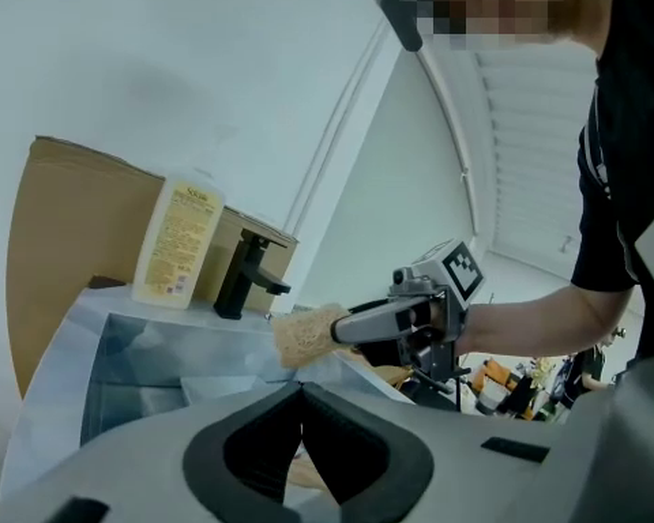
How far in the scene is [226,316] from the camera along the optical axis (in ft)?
1.135

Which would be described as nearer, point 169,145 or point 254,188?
point 169,145

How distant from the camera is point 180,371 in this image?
26.2 cm

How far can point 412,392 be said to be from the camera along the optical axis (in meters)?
0.911

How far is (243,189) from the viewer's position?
440mm

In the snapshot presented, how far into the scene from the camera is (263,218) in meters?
0.496

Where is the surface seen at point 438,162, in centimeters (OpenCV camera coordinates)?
(93.0, -82.4, 157.4)

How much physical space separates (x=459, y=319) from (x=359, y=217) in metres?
0.893

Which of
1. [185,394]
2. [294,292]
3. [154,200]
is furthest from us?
[294,292]

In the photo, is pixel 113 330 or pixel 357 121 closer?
pixel 113 330

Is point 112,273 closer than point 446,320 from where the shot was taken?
No

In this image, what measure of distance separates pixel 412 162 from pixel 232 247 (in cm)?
131.2

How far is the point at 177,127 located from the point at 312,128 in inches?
13.64

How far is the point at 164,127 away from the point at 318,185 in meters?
0.395

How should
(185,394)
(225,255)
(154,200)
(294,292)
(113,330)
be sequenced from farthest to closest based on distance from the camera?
(294,292)
(225,255)
(154,200)
(185,394)
(113,330)

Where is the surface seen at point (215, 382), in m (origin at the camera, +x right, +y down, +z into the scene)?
(-0.200, 0.221, 0.304)

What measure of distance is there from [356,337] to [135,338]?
0.994 ft

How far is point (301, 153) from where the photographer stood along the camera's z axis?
52.4 cm

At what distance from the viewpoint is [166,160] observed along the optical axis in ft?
1.021

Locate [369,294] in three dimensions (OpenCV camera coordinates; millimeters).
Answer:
(285, 216, 1340)

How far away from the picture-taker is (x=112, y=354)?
182mm

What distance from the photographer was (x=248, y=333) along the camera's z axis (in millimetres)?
341

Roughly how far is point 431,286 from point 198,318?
1.137 feet
